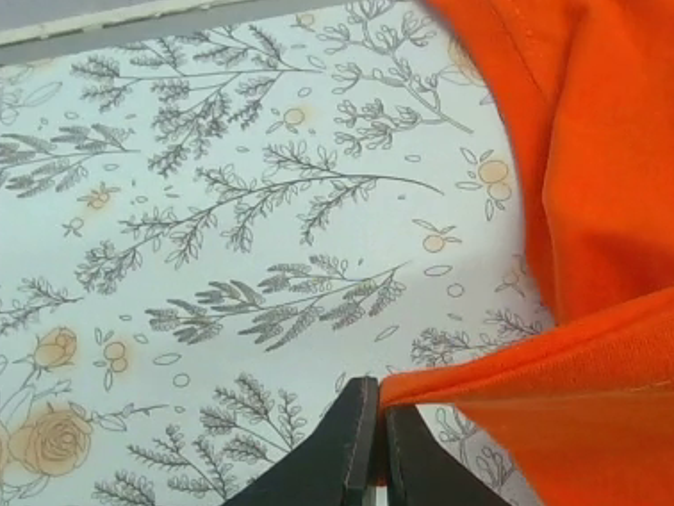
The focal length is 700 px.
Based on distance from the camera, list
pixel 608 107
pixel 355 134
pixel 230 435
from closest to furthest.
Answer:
pixel 230 435 → pixel 608 107 → pixel 355 134

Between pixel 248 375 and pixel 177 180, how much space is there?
9.7cm

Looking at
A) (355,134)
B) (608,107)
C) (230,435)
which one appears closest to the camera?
(230,435)

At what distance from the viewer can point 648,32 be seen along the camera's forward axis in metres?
0.305

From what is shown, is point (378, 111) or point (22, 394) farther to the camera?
point (378, 111)

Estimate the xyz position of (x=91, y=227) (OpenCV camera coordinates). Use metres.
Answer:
(-0.108, -0.011, 0.319)

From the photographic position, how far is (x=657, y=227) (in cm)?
26.2

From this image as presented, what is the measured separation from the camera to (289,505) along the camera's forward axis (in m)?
0.080

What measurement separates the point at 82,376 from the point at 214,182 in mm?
100

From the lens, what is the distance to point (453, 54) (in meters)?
0.330

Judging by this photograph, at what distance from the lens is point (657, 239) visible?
0.257 m

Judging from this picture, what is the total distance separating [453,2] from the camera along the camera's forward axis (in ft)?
1.095

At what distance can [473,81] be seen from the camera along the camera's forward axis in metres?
0.323

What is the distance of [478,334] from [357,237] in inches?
2.59

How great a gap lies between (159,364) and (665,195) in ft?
0.708

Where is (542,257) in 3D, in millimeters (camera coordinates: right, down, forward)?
(84, 2, 281)

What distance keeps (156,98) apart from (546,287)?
0.201 meters

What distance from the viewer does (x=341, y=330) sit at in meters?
0.283

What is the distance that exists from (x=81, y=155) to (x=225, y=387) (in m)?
0.134

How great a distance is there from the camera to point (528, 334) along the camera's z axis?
27.2 cm

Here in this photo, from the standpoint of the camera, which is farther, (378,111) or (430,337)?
(378,111)

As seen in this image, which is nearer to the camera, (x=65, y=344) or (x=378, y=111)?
(x=65, y=344)

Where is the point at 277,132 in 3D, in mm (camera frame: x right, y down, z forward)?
(-26, -54, 325)
